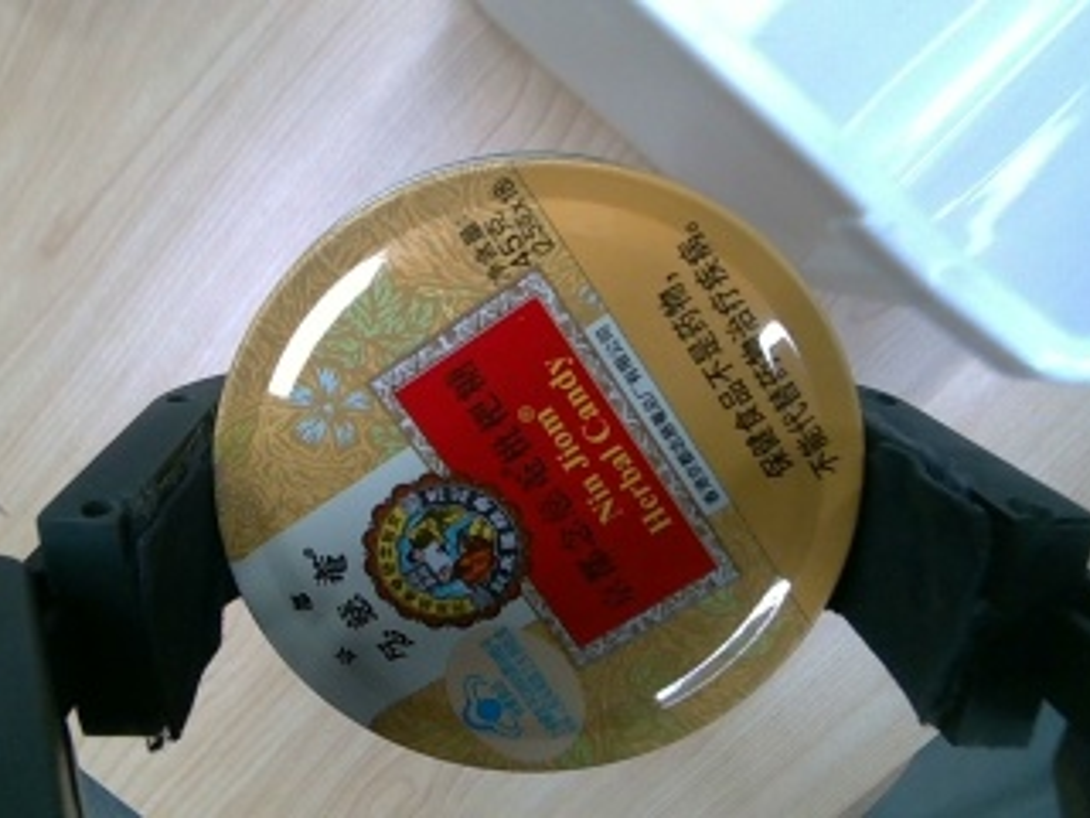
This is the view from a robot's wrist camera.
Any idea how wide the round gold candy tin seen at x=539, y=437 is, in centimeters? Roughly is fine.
6 centimeters
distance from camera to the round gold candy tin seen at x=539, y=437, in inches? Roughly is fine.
3 inches
